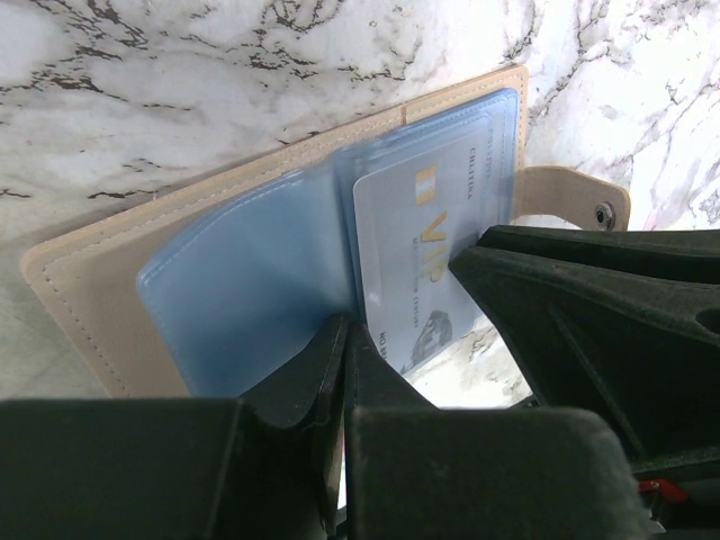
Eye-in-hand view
Q: After a vertical flip of this frame, where would the beige cover at pixel [81, 272] appear: left or right?
A: left
Q: If the card holder at pixel [239, 291] were shoved to the left across the picture, would it head toward the middle or the edge?
A: the edge
Q: Of the two sideways gaps around the card holder at pixel [239, 291], is the gap to the left border the smaller one?
A: yes
